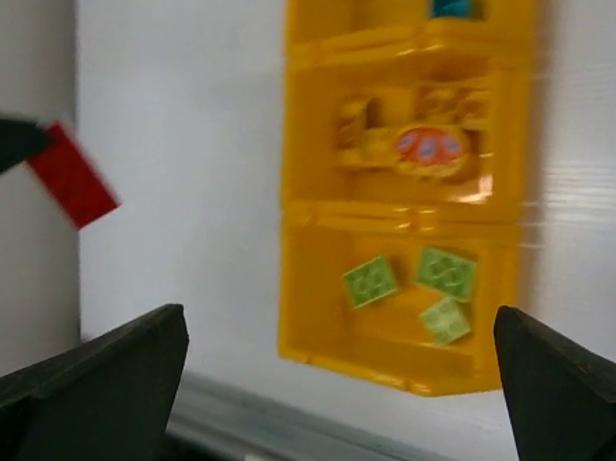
**Question:** As pictured, are the gripper fingers to the right or the left of the bin @ column 308, row 128?
**Answer:** right

**Question:** Will the fingertips go beyond the held red brick @ column 71, row 172 if the gripper is pushed forward 70 millimeters?
**Answer:** no

**Question:** In the camera view, which horizontal direction from the held red brick @ column 71, row 172 is the gripper in?
**Answer:** right

